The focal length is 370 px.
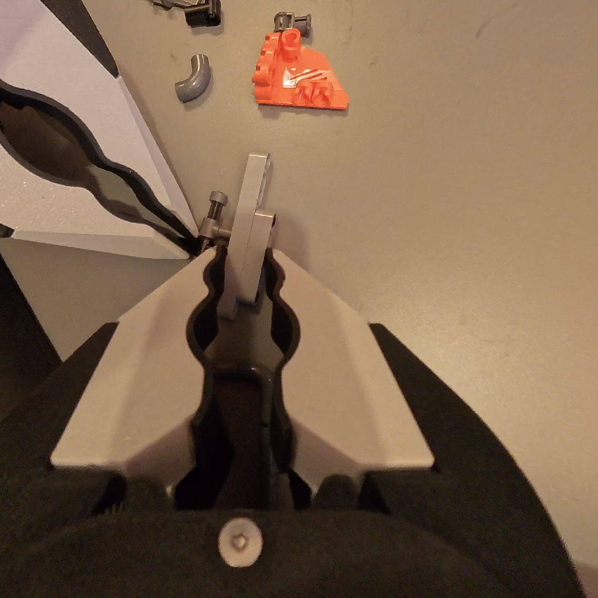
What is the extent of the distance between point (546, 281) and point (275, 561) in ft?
0.454

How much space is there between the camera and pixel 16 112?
0.168 metres

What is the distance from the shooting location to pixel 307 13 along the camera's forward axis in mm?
158

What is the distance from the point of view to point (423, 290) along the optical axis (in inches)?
5.93

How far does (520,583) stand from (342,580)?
2.5 centimetres

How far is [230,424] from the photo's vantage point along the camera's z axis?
6.04 inches

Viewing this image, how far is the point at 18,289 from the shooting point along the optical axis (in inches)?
6.45

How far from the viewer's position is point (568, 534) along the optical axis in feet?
0.472

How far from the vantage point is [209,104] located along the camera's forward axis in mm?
160

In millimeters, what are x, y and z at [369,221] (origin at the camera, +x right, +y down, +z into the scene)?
(26, -31, 153)

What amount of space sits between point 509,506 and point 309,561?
0.112 feet

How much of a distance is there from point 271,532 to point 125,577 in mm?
19

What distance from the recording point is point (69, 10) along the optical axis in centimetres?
9.5

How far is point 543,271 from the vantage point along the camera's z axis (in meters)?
0.148

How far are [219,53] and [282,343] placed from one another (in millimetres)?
139

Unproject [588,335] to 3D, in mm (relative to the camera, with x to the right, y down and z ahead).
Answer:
(97, 12, 146)

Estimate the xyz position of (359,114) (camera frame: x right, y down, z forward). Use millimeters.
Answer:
(22, -76, 155)
